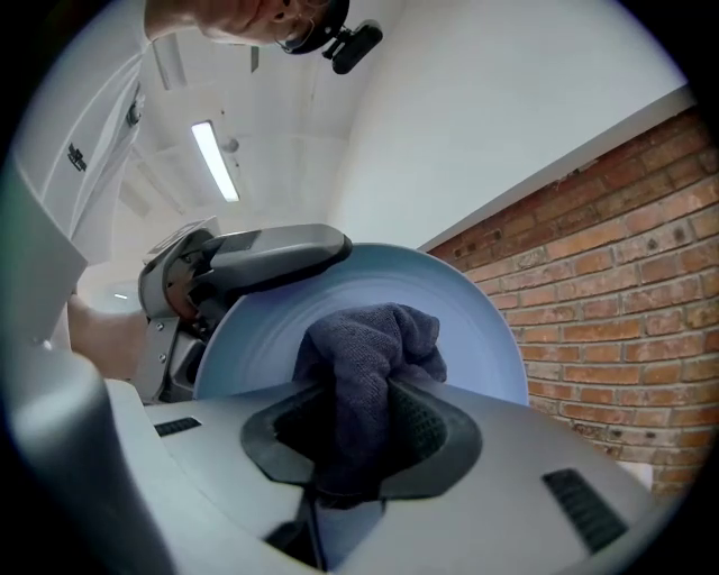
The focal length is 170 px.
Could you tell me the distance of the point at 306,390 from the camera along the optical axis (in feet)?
0.244

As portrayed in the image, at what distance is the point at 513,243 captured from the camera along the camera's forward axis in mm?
462

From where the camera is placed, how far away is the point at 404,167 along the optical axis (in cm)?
77.1

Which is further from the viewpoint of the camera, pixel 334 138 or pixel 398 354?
pixel 334 138

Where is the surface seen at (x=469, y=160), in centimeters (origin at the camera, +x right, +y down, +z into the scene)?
(36.7, -43.0, 43.7)

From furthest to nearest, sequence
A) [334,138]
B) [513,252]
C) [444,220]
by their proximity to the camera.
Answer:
1. [334,138]
2. [444,220]
3. [513,252]

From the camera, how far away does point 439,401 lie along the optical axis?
61mm

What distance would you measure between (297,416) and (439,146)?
861mm

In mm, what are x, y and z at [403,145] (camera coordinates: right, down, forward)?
(234, -768, 748)

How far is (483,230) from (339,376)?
2.462 feet

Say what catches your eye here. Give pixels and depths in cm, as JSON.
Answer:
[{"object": "cloth", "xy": [371, 361], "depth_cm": 9.0}]

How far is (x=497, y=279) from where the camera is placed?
536 mm

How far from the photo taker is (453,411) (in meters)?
0.053

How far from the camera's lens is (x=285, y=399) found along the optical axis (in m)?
0.062

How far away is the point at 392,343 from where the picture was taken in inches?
3.81

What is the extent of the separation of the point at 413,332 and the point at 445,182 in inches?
27.08

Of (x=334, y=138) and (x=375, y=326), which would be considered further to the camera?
(x=334, y=138)

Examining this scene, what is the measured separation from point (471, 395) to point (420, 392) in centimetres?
2.4
